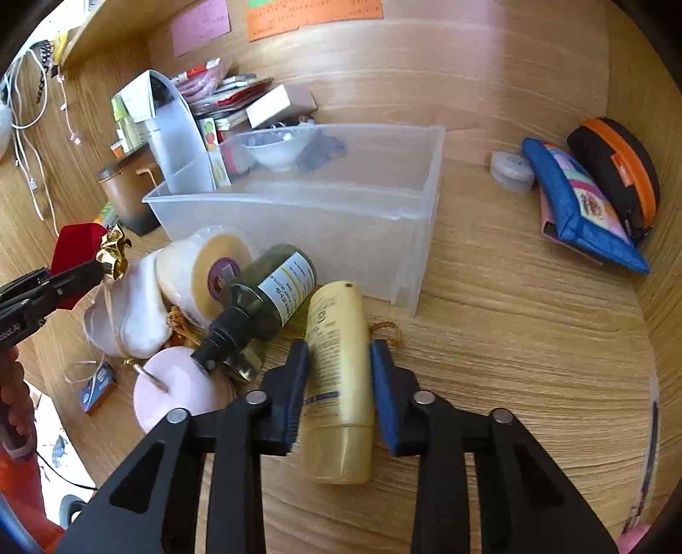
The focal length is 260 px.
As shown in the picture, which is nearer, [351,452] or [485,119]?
[351,452]

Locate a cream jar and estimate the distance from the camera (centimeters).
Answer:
(205, 273), 14.7 centimeters

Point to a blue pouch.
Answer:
(580, 209)

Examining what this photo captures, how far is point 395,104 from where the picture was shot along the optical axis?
28.6 cm

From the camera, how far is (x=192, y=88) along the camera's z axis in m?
0.252

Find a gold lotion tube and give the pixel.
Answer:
(339, 384)

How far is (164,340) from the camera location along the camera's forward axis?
0.474 feet

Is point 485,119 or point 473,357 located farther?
point 485,119

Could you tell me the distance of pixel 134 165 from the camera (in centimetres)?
22.8

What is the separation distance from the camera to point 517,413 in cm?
10.9

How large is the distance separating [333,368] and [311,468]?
0.042 metres

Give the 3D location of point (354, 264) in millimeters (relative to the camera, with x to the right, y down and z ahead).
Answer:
(11, -12, 157)

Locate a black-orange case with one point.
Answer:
[618, 171]

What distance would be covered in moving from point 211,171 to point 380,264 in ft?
0.838

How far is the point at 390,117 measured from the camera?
30.2 centimetres

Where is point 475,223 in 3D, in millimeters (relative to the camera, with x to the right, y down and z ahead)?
(130, -57, 220)

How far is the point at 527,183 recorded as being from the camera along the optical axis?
9.49 inches

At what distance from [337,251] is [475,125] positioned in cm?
28.3

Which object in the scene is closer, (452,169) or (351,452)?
(351,452)

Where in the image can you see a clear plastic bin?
(324, 213)

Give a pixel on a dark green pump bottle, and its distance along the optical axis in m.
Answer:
(264,298), 0.136 m

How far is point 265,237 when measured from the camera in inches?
6.77

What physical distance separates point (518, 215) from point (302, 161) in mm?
252
